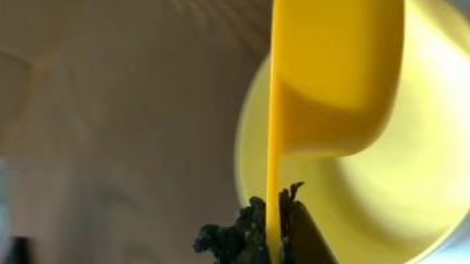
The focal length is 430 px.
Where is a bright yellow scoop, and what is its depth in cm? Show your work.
Location: (337, 34)
Opposite edges: (270, 91), (393, 97)
Span in pixels = sqrt((393 - 270)^2 + (97 - 91)^2) = 123 px
True span: about 2.8 cm
Distance = focal length * true span / span in pixels = 430 * 2.8 / 123 = 9.8 cm
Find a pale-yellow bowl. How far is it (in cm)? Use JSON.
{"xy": [396, 196], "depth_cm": 18.5}
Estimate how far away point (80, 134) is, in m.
0.591
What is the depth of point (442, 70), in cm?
18.9
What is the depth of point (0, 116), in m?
0.861
